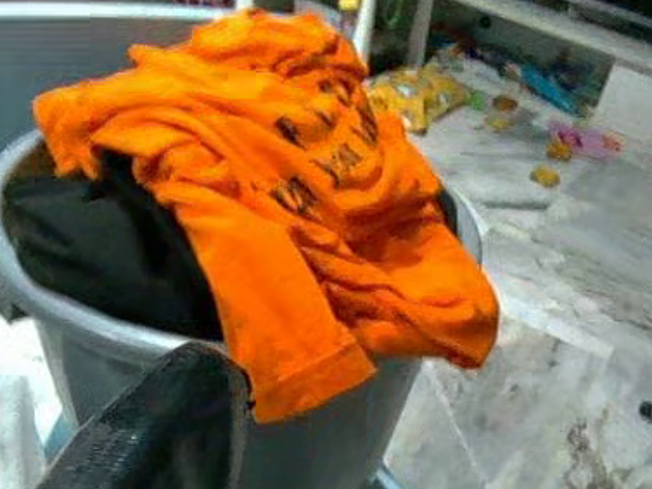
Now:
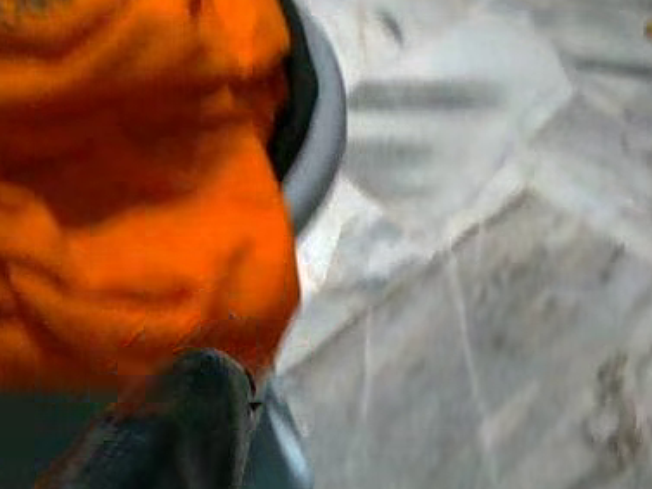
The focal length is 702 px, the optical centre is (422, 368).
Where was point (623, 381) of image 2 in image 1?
[587, 440]
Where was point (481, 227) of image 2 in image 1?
hidden
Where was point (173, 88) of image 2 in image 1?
[413, 202]
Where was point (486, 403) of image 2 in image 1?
[485, 472]
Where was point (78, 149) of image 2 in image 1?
[372, 237]
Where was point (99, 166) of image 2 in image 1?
[381, 246]
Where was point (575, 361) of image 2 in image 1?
[546, 431]
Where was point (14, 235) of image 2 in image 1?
[371, 276]
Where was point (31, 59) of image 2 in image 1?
[355, 190]
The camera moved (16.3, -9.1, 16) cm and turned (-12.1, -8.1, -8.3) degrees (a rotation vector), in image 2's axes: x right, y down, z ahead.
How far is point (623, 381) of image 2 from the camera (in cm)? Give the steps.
In image 1: (587, 440)
Lens distortion: small
With the camera's turn undone = (587, 440) rotated by (12.1, 8.1, 8.3) degrees = (693, 323)
Disparity in x = 693 − 623 = 70 px
Pixels from centre = 693 − 422 = 271 px
Depth = (focal length × move right − pixels from centre × move ahead) ÷ disparity = (702 × 16.3 − 271 × 16) ÷ 70 = (11442.6 − 4336) ÷ 70 = 7106.6 ÷ 70 = 101.5 cm
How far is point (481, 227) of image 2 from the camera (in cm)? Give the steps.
In image 1: hidden, so can't triangulate
Estimated depth ≈ 111.3 cm
